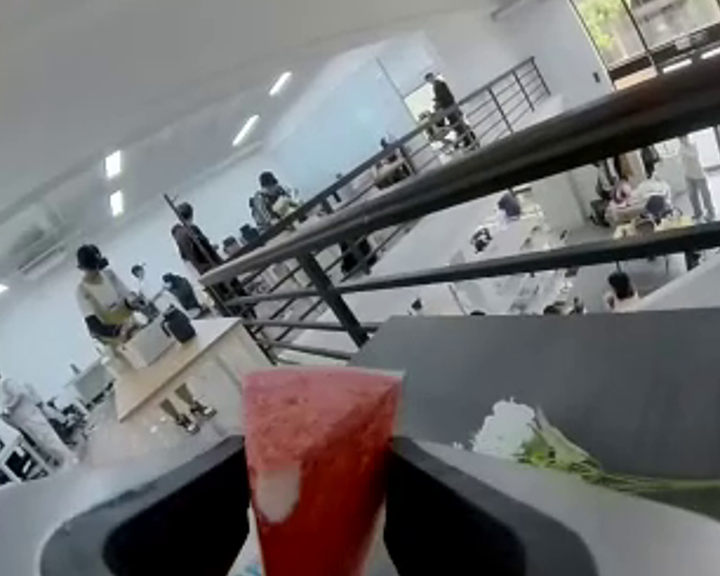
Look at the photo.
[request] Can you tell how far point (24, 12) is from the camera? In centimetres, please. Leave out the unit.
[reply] 122
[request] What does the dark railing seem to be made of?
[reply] Painted metal
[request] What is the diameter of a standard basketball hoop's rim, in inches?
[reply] 18 inches
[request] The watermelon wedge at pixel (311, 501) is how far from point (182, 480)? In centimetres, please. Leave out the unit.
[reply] 3
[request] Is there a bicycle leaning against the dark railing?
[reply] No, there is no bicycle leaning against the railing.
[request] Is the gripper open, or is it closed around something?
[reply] The gripper is closed around a red, wedge-shaped piece.
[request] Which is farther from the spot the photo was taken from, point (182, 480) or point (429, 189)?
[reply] point (429, 189)
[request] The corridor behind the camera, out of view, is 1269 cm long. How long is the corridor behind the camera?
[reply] The corridor is 1269 cm long.
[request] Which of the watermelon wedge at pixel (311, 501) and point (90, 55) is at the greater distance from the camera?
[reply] point (90, 55)
